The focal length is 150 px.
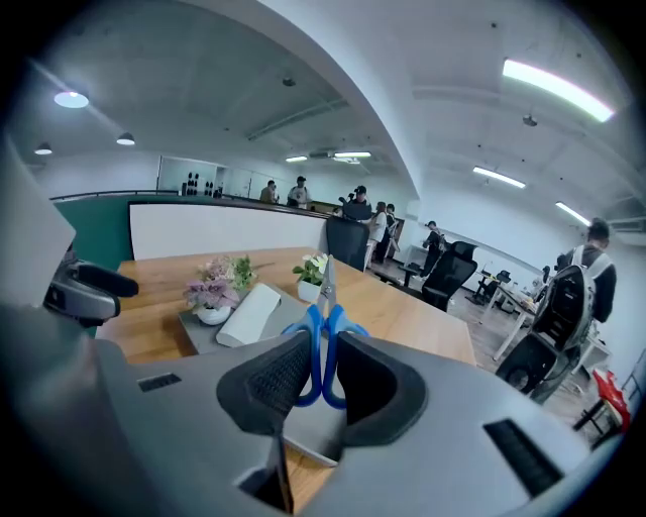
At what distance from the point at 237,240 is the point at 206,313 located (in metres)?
0.526

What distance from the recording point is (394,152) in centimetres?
185.8

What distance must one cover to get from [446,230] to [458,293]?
1709 millimetres

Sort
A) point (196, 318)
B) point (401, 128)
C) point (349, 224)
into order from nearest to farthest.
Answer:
point (196, 318) < point (349, 224) < point (401, 128)

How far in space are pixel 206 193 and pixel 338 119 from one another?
4.956 metres

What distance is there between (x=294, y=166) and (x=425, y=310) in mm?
6436

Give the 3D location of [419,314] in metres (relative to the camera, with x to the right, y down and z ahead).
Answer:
(0.366, 0.218, 0.519)

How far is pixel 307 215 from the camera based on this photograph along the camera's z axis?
941 mm

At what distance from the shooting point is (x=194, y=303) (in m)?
0.183

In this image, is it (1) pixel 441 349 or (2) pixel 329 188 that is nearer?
(1) pixel 441 349

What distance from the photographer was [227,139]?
398.0 cm

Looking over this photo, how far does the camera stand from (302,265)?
0.710 metres

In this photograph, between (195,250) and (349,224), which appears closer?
(195,250)

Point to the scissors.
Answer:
(325,298)

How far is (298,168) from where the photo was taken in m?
5.481

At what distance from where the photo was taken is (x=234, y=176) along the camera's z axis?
477.3 centimetres

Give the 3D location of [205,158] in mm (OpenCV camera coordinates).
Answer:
(-3940, -3314, 3741)

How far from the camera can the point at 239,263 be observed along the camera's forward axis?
0.426 metres
